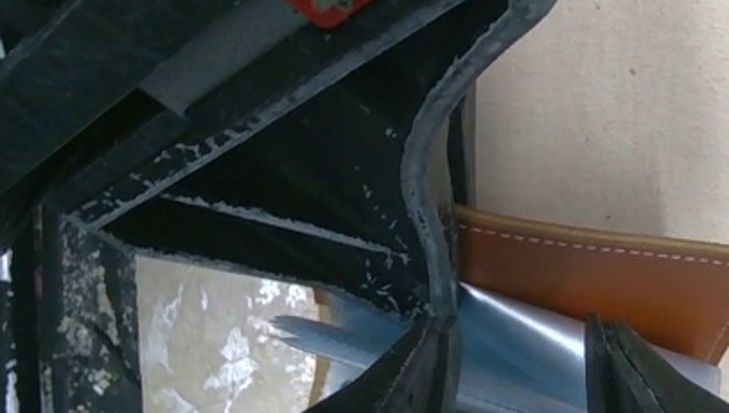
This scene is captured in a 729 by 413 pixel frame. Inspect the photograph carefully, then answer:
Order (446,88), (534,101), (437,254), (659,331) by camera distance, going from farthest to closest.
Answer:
1. (534,101)
2. (659,331)
3. (437,254)
4. (446,88)

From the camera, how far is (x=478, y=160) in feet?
0.697

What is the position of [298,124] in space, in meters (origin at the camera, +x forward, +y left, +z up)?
(0.131, 0.010, 0.013)

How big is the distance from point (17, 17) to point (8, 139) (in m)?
0.015

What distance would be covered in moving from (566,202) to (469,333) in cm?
5.3

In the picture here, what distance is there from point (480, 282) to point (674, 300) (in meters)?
0.043

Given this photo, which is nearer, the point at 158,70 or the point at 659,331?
the point at 158,70

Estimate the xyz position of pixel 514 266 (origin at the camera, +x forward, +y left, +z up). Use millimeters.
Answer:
(166, -32, -13)

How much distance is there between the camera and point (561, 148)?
0.677 feet

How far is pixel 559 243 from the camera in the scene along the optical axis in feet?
0.517

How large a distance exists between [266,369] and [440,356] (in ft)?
0.363

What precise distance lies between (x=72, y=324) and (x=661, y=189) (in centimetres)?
18.5

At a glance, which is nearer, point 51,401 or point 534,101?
point 534,101

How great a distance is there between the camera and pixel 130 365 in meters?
0.265

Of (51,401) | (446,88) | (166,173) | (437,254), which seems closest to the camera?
(446,88)

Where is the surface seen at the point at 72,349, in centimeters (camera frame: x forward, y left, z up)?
(26.9, 8.8, -4.4)

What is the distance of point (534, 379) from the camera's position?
172 mm

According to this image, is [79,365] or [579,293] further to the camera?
[79,365]

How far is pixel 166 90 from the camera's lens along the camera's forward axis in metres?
0.098

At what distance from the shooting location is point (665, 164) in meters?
0.199

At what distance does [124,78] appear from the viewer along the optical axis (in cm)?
9.1

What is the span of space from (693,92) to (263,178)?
0.121m

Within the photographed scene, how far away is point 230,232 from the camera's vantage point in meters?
0.156
